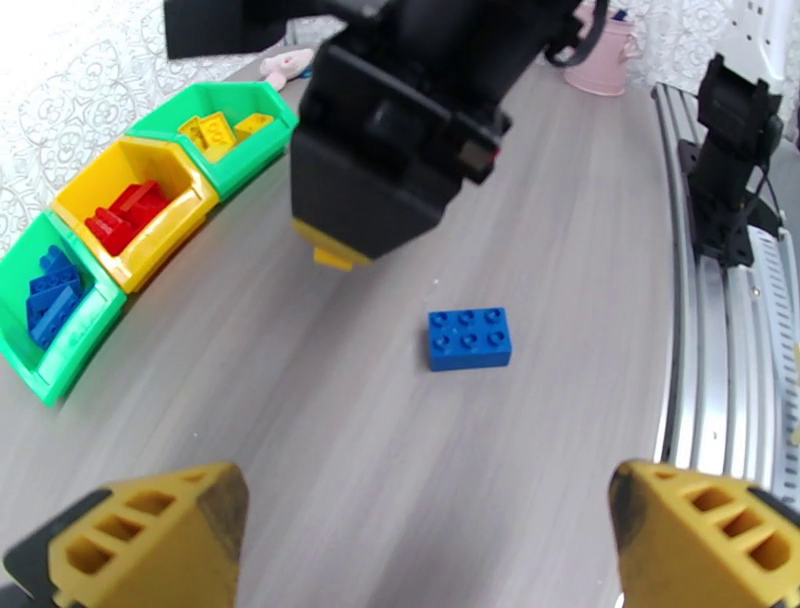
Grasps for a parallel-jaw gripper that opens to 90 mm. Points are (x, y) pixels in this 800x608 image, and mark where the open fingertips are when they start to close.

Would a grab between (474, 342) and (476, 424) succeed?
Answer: No

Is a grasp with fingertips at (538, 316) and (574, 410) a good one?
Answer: No

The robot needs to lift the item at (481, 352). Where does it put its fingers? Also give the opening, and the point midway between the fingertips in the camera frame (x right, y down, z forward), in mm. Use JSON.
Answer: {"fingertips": [[459, 294], [472, 401]], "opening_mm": 77, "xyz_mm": [29, 33, 255]}

